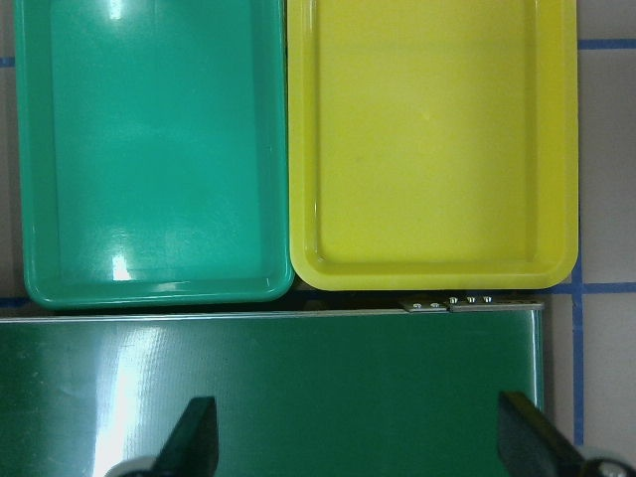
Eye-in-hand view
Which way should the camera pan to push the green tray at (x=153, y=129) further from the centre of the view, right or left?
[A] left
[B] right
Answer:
B
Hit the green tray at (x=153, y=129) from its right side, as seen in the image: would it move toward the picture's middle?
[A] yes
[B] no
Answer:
B
